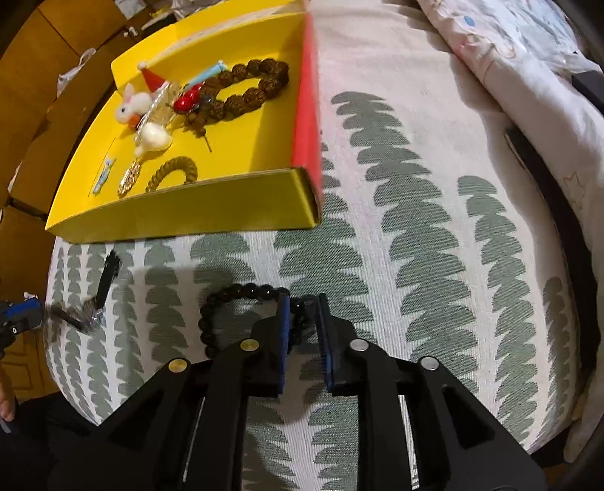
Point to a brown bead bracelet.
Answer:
[245,89]

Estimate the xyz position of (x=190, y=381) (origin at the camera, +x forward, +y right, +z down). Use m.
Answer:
(0.059, -0.034, 0.044)

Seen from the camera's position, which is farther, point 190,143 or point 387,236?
point 190,143

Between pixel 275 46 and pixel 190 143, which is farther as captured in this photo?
pixel 275 46

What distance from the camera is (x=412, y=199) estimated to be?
13.2cm

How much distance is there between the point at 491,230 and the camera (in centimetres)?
12.0

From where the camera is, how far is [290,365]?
12.6cm

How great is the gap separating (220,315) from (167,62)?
1.113 feet

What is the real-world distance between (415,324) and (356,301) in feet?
0.124

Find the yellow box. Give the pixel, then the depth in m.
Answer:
(181, 219), 0.131 m

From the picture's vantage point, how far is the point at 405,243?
12.6cm

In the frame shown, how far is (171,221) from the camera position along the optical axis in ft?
0.443

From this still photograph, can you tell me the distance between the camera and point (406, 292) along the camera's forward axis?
121mm

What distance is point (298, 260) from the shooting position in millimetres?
135

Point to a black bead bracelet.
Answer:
(241, 313)

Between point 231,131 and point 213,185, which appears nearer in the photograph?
point 213,185

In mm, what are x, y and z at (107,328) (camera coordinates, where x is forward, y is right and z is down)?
(172, -200, 90)

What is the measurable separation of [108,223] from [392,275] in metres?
0.209

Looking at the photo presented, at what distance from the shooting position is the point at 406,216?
130 mm

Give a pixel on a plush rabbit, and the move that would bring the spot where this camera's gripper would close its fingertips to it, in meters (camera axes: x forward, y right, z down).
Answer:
[131, 106], offset (0.077, -0.217, -0.214)

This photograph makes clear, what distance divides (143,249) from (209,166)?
0.313 feet
